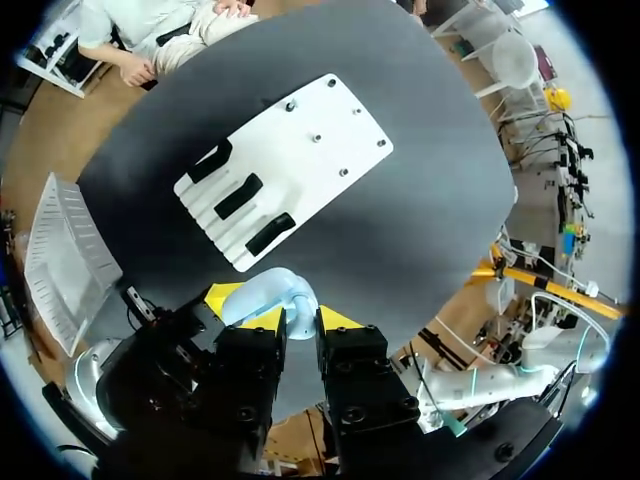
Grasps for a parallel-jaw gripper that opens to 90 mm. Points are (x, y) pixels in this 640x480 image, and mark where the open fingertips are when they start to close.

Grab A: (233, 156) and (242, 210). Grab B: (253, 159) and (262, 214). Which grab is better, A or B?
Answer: B

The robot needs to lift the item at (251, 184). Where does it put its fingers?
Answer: [[230, 185], [250, 210]]

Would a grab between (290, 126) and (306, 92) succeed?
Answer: No

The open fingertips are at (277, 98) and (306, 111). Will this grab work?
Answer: Yes

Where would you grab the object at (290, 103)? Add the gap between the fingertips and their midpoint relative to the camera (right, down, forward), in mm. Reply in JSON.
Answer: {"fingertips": [[282, 100], [300, 112]], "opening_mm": 33, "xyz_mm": [-24, -179, 259]}

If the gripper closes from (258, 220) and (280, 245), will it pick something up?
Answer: Yes

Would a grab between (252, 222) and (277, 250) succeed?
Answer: Yes

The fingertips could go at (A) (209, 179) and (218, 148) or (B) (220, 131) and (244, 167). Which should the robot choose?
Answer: B

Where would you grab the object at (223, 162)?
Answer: [[205, 152], [222, 175]]

